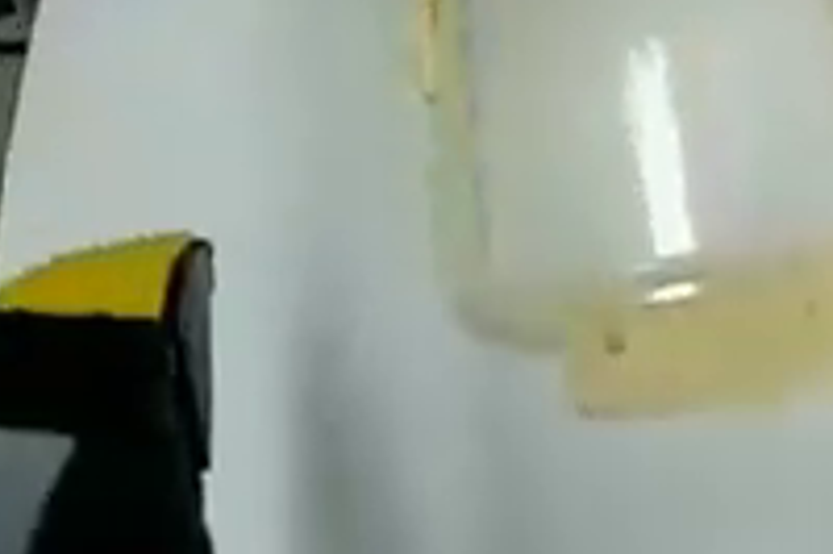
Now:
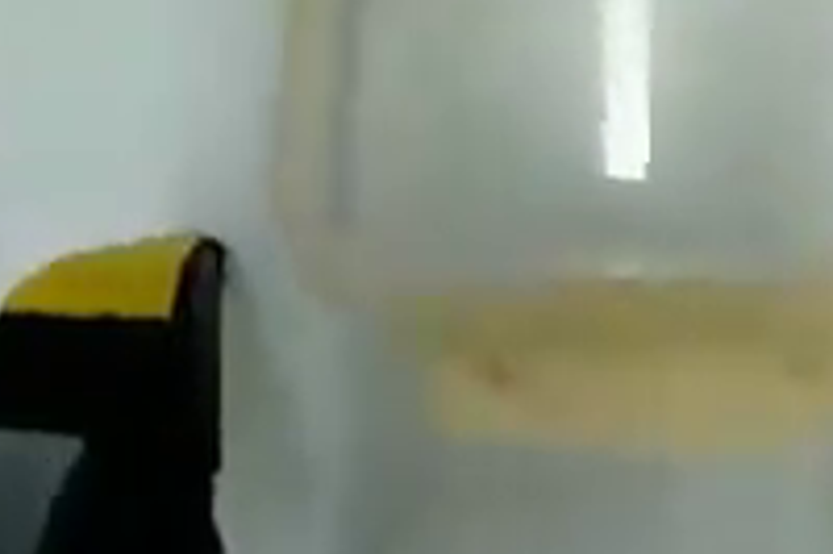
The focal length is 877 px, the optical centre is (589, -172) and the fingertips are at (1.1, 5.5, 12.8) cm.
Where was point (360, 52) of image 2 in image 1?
[483, 182]
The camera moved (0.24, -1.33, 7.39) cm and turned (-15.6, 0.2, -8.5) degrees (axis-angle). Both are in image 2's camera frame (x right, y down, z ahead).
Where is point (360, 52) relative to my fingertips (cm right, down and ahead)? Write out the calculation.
Match in image 1: (483, 182)
Lens distortion: too large to triangulate
Depth by eye ≈ 13.4 cm
Right of the camera ≈ -3.7 cm
Down from the camera ≈ 3.6 cm
From the fingertips = (right, down, depth) − fingertips = (-3.7, 3.6, 13.4) − (1.1, 5.5, 12.8) = (-4.8, -1.9, 0.6) cm
Would the fingertips close on that exact spot? no
